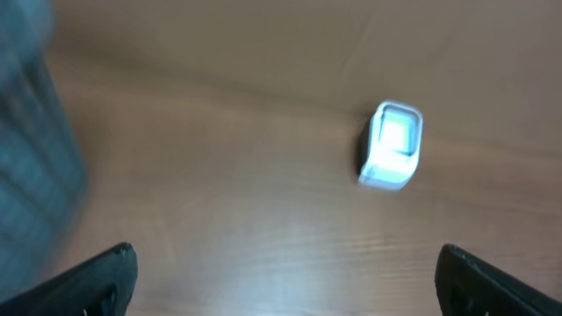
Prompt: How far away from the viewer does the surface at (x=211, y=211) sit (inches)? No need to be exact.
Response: It's 18 inches away.

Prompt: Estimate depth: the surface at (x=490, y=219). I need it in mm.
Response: That's 551 millimetres.

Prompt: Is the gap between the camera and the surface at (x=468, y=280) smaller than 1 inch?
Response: No

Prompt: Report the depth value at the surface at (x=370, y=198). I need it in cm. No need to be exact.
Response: Somewhere near 52 centimetres.

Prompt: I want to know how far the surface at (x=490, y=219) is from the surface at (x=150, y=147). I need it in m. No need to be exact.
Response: I get 0.65 metres.

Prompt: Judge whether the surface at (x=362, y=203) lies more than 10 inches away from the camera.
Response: Yes

